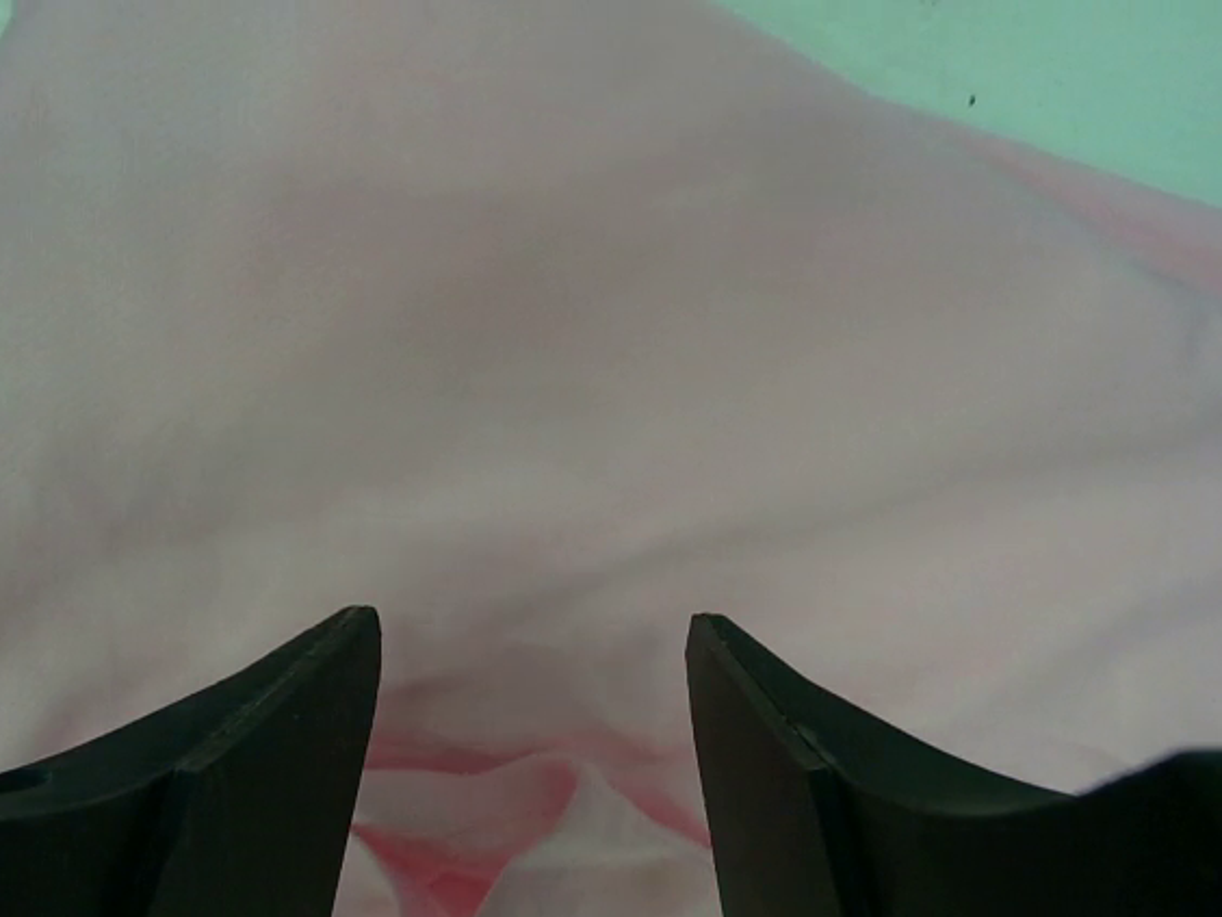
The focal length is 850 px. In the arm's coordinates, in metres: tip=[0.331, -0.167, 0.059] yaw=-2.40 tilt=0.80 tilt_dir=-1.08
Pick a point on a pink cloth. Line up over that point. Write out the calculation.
Pink cloth: at (544, 330)
Going straight down, the gripper lands at: (501, 598)
Error right in the picture ~ 0.010 m
Error up in the picture ~ 0.056 m
Picture right, in the arm's axes = (cos(yaw), sin(yaw)) = (cos(-2.40), sin(-2.40)) = (-0.737, -0.675)
Picture up, in the arm's axes = (-sin(yaw), cos(yaw)) = (0.675, -0.737)
Move = error right * picture right + error up * picture up = 0.010 * (-0.737, -0.675) + 0.056 * (0.675, -0.737) = (0.030, -0.048) m
New position = tip + move = (0.331, -0.167) + (0.030, -0.048) = (0.361, -0.215) m
Length of the move = sqrt(0.030**2 + (-0.048)**2) = 0.057 m
Lined up before moving (within 0.02 m)? 0.057 >= 0.02, so no
